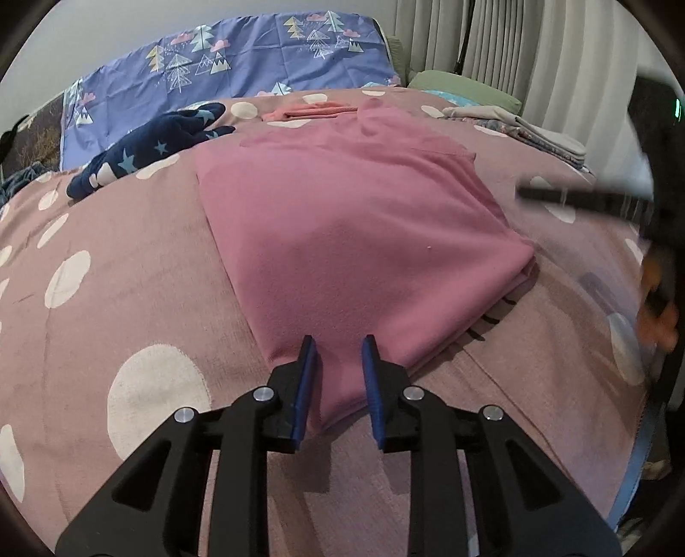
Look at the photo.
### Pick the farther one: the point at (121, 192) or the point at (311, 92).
the point at (311, 92)

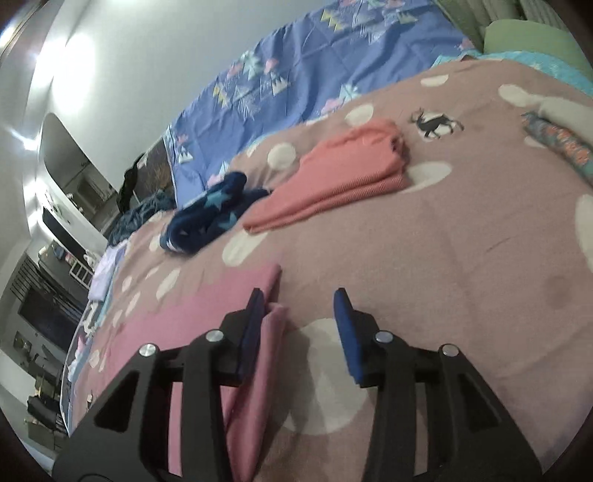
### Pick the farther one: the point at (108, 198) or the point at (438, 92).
the point at (108, 198)

